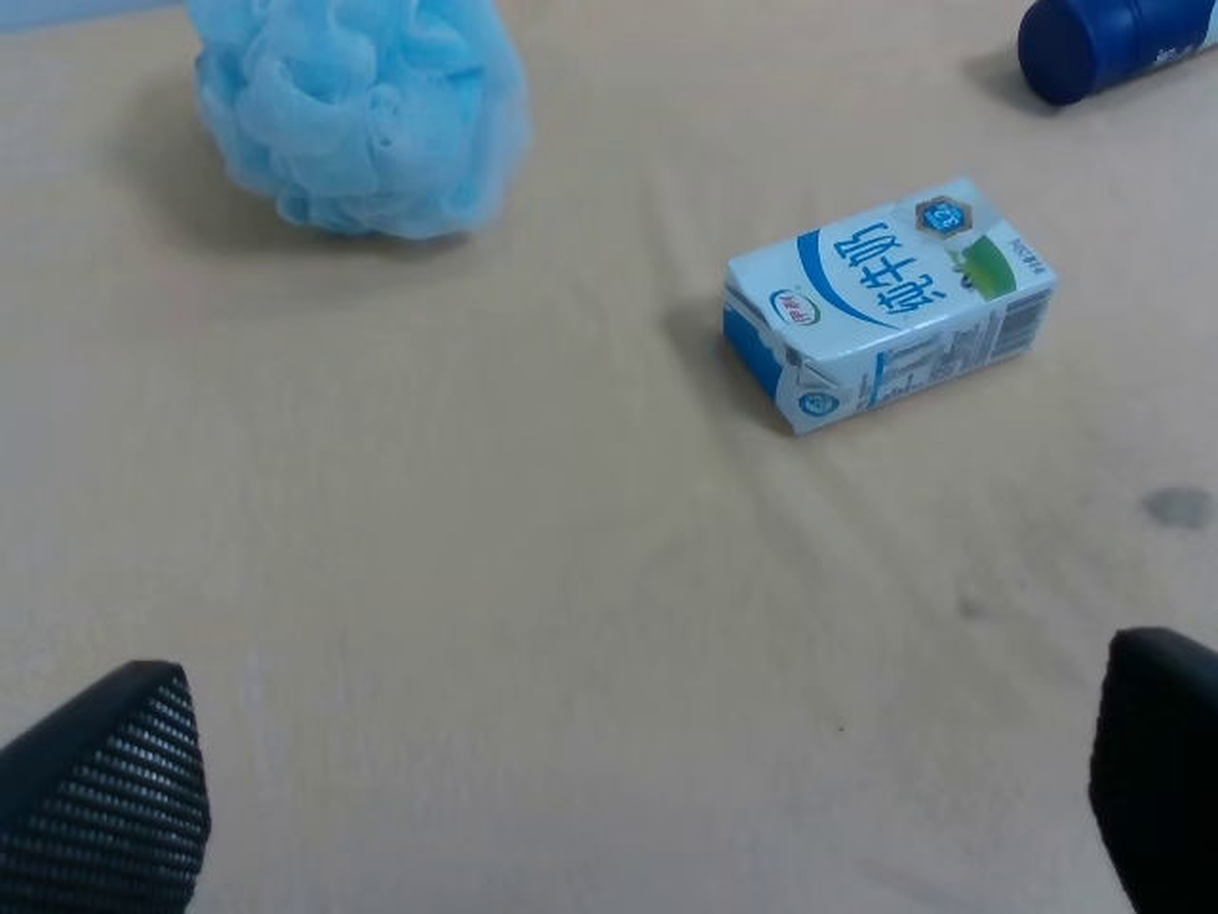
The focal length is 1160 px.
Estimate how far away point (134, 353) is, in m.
0.484
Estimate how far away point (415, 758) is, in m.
0.379
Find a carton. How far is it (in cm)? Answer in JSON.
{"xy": [885, 305], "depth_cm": 43.0}
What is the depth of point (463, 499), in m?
0.437
